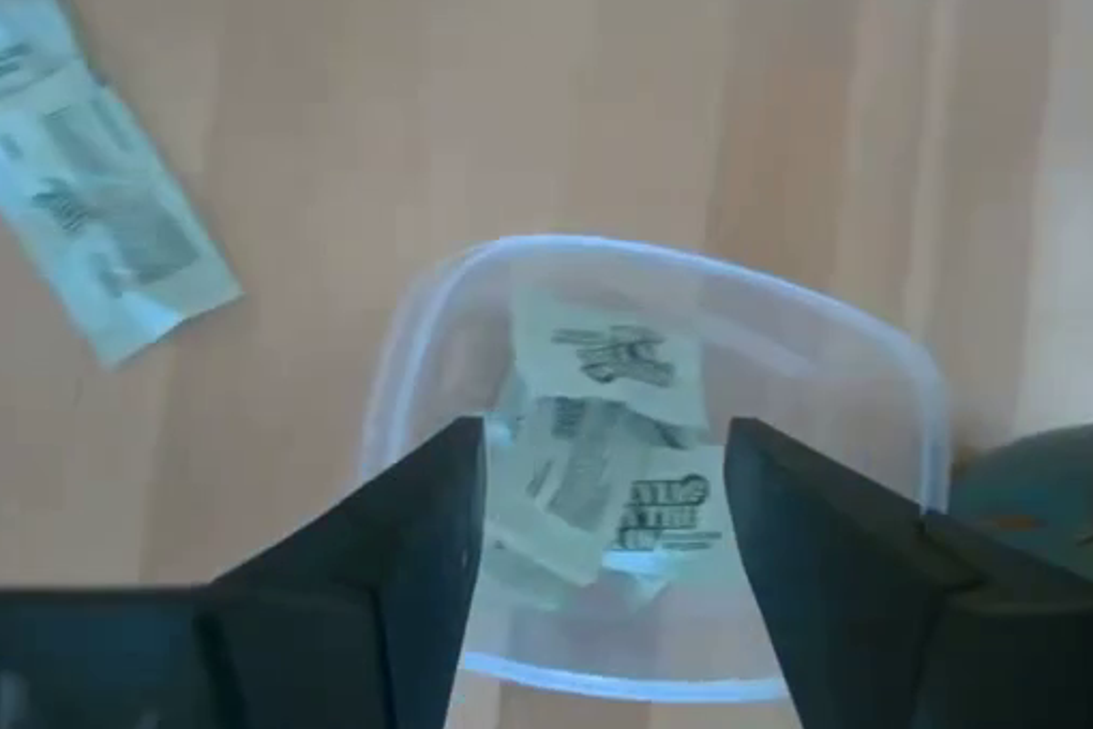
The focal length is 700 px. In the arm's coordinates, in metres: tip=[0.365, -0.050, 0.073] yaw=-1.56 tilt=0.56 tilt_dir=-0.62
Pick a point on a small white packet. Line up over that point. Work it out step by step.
Small white packet: at (50, 146)
Going straight down, the gripper lands at: (467, 443)
Gap right in the picture ≈ -0.097 m
Gap up in the picture ≈ 0.067 m
Picture right, in the arm's axes = (cos(yaw), sin(yaw)) = (cos(-1.56), sin(-1.56)) = (0.011, -1.000)
Picture up, in the arm's axes = (-sin(yaw), cos(yaw)) = (1.000, 0.011)
Move = gap right × picture right + gap up × picture up = -0.097 × (0.011, -1.000) + 0.067 × (1.000, 0.011) = (0.066, 0.098) m
New position = tip + move = (0.365, -0.050) + (0.066, 0.098) = (0.431, 0.048) m
Length of the move = √(0.066² + 0.098²) = 0.118 m
Lined up before the move (within 0.02 m)? 0.118 ≥ 0.02, so no
